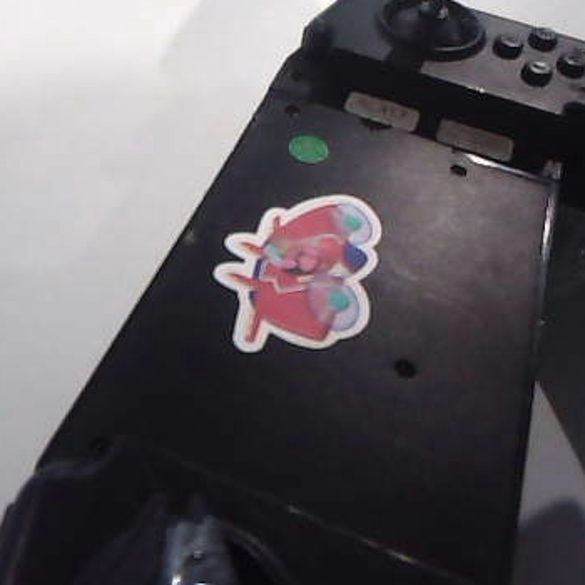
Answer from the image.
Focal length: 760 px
the red sticker distance from fingertips (mm): 81
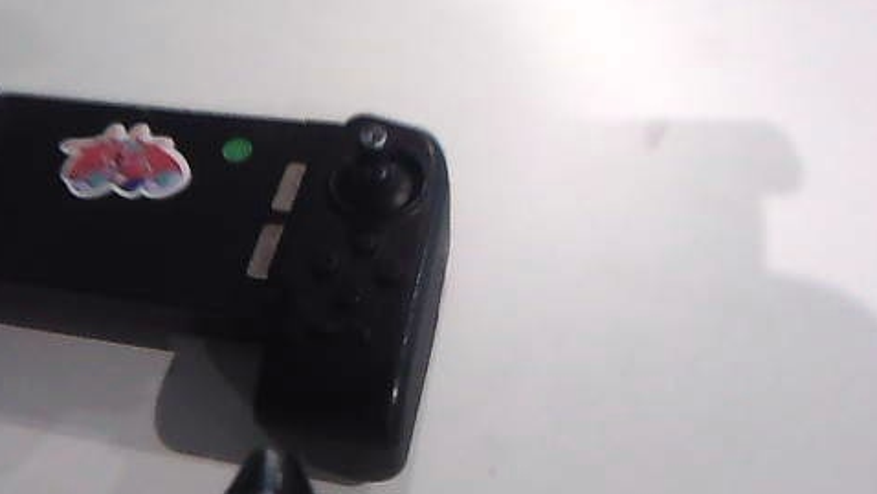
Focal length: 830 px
the controller distance from fingertips (mm): 186
